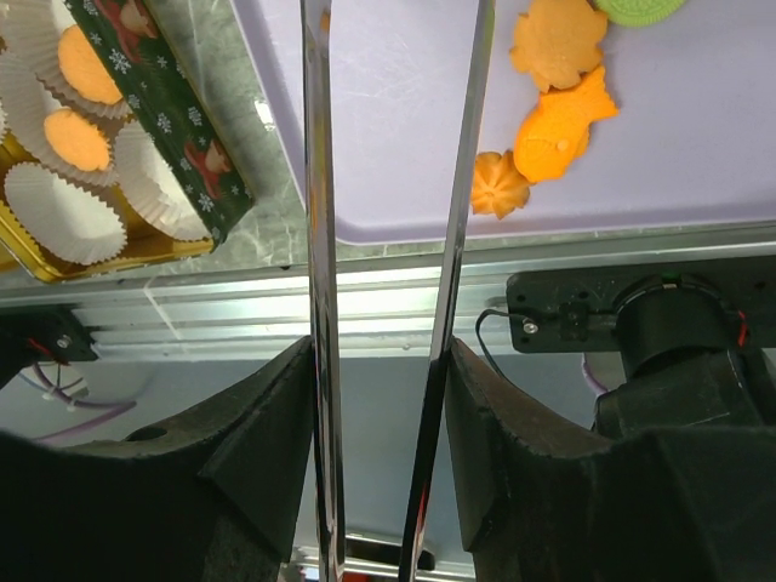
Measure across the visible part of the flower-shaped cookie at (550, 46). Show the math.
Physical span: about 3.7 cm
Edge pixels: (513, 46), (597, 46)
Span in pixels = 597 - 513 = 84 px
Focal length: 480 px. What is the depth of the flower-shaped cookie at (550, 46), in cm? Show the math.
Distance = focal length * physical span / span in pixels = 480 * 3.7 / 84 = 21.1 cm
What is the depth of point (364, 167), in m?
0.297
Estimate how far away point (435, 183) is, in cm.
29.5
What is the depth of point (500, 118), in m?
0.262
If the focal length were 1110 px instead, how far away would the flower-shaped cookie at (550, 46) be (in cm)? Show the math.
Distance = focal length * physical span / span in pixels = 1110 * 3.7 / 84 = 48.9 cm
